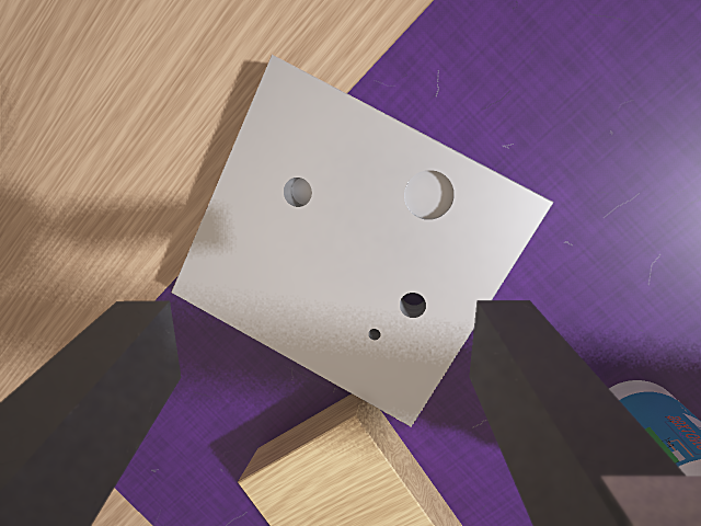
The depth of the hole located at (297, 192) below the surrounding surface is 17mm.
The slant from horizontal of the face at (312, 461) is 0°.
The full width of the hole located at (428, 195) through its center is 27mm.
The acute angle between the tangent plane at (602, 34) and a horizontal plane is 0°.
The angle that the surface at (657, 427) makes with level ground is 90°.
